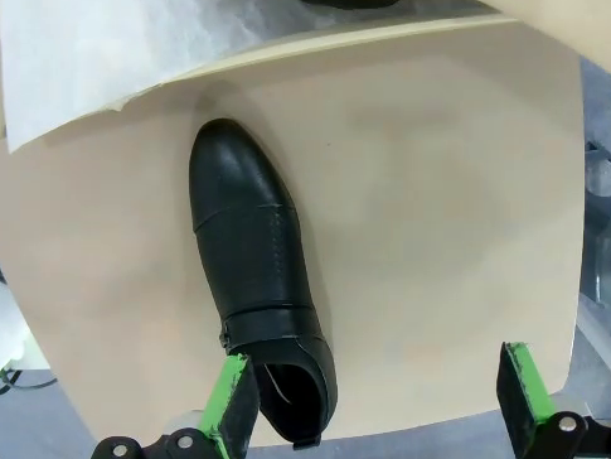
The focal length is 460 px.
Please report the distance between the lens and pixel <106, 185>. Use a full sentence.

Seen from the camera, pixel <106, 185> lies at a depth of 38.1 cm.

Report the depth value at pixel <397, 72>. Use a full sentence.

The distance between the lens and pixel <397, 72> is 33.0 cm.

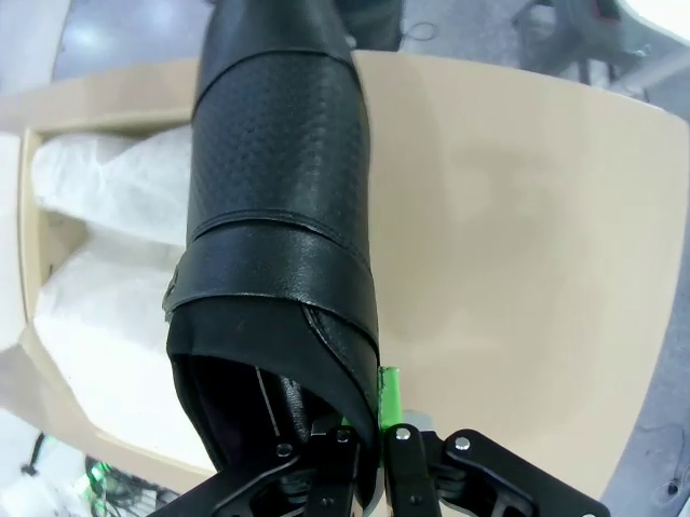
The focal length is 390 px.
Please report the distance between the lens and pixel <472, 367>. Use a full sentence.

Seen from the camera, pixel <472, 367> lies at a depth of 39.3 cm.

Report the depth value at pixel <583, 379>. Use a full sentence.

The distance between the lens and pixel <583, 379> is 37.6 cm.

